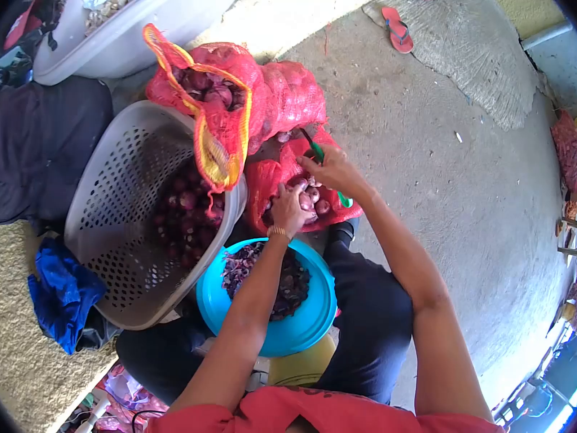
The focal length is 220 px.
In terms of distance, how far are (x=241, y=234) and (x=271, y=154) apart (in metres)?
0.280

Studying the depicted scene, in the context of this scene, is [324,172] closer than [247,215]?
Yes

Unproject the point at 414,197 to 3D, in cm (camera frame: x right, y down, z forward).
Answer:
(46.2, -6.8, 72.3)

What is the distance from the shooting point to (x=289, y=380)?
18.50 inches

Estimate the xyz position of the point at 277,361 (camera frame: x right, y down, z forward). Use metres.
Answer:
(-0.038, 0.480, 0.628)

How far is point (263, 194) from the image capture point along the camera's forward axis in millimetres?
642

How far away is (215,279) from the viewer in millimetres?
631

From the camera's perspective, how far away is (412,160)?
710 mm

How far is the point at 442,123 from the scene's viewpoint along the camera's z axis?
69.8cm

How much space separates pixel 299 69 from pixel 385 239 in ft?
1.608

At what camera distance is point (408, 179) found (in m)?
0.718

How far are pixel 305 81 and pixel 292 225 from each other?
1.287 ft

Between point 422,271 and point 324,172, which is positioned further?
point 324,172

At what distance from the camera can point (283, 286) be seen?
70.2 cm

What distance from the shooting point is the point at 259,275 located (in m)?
0.371

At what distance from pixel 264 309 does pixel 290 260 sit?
1.207 feet

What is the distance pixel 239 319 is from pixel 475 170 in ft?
3.484

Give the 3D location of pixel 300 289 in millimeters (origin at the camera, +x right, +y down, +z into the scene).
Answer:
(39, 244, 719)

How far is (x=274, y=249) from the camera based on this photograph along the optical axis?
1.382ft

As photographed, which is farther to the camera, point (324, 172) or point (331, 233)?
point (331, 233)

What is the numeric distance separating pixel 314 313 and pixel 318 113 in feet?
2.012
